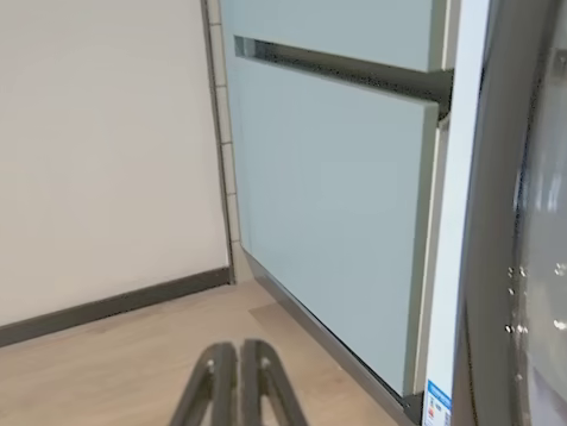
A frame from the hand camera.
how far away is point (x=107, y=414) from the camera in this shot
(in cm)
Around 92.3cm.
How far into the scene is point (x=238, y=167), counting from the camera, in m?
Maybe 1.196m.
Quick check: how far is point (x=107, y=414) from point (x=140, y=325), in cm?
Roughly 28.7cm in a straight line.
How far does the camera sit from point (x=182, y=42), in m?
The camera is 1.085m from point (x=182, y=42).
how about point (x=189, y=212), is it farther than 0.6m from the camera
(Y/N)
Y
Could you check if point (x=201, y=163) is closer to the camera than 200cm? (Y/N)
Y
